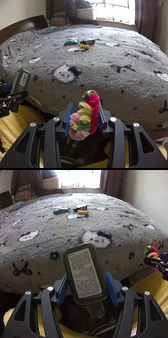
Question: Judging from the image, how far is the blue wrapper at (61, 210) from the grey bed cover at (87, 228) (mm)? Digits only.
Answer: 239

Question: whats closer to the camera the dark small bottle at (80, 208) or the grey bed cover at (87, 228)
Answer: grey bed cover

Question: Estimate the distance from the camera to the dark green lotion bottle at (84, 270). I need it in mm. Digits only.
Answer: 95

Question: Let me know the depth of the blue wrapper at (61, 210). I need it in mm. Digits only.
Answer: 383

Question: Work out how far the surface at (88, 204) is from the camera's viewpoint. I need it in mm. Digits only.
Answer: 499

